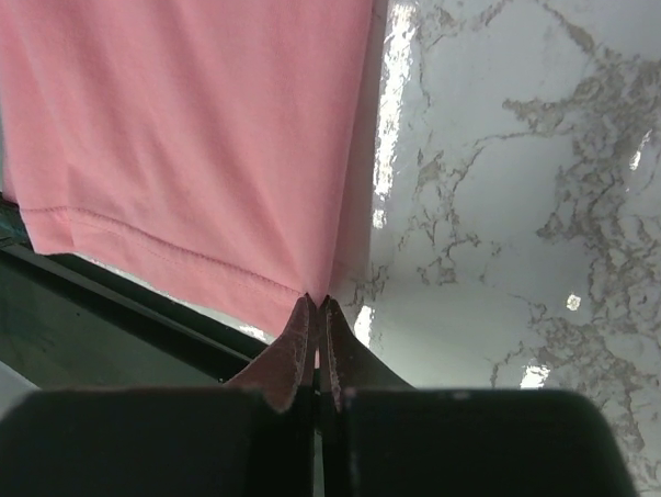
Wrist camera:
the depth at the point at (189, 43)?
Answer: 0.132 m
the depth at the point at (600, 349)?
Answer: 0.119 m
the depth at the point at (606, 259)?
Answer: 0.109 m
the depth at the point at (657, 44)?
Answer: 0.088 m
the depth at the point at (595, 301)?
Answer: 0.114 m
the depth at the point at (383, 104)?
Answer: 0.120 m
